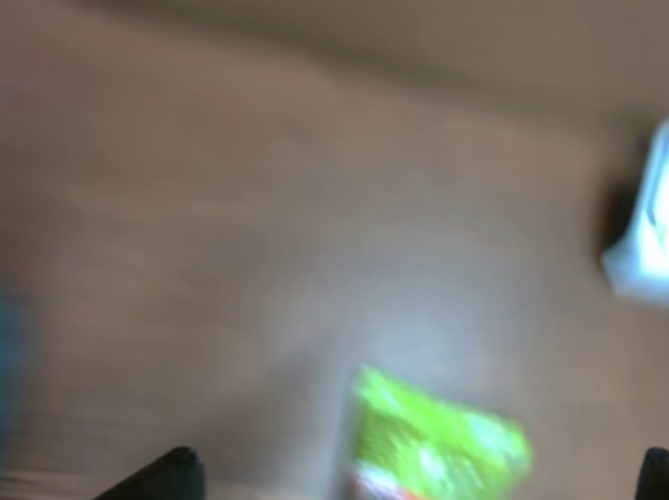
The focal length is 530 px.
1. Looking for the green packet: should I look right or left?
right
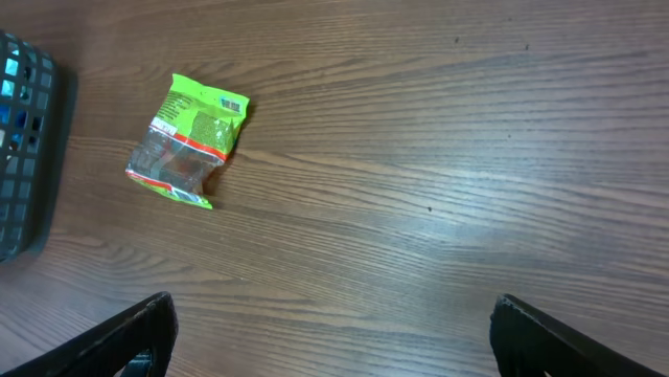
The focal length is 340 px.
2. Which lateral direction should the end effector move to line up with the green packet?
left
